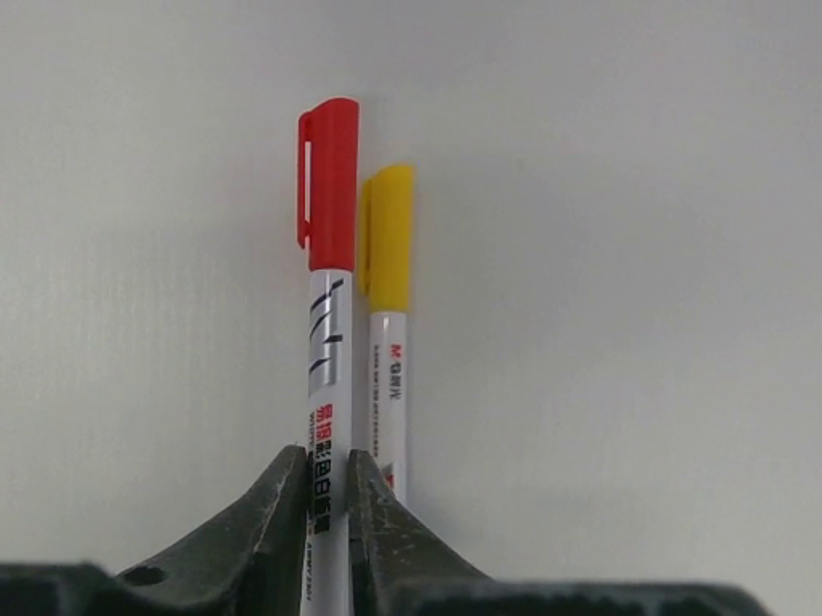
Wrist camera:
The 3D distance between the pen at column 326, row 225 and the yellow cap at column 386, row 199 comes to 1 inch.
